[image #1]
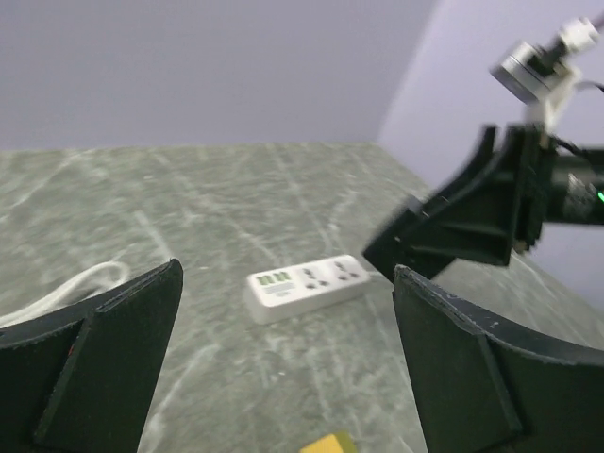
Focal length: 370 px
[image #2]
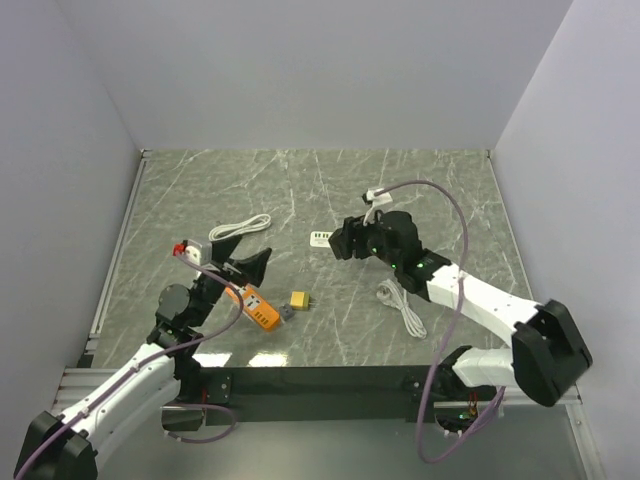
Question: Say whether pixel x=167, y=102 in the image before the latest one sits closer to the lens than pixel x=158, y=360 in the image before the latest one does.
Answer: No

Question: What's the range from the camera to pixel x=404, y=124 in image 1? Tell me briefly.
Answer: Looks like 0.919 metres.

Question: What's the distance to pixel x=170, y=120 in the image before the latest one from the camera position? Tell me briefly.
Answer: Around 0.620 metres.

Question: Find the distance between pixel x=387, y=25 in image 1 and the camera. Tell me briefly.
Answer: 0.760 metres from the camera.

